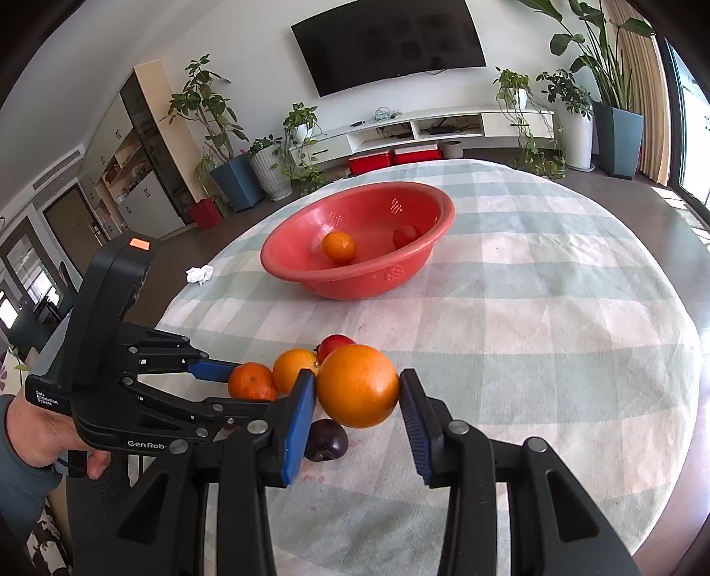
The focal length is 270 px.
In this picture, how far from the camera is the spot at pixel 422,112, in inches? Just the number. 67.8
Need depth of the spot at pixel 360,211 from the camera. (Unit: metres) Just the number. 0.341
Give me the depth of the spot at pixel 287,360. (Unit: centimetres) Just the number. 18.4
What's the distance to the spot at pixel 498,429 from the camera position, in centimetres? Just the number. 13.0
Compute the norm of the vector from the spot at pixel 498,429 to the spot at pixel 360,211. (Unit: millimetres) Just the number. 289
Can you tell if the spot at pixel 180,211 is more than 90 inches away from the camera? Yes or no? yes
